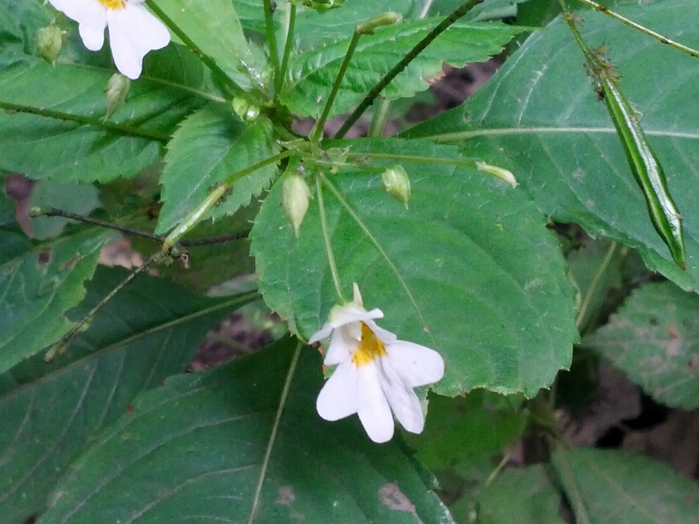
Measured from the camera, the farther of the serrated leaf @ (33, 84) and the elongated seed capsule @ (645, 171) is the serrated leaf.
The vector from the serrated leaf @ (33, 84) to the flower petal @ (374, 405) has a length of 7cm.
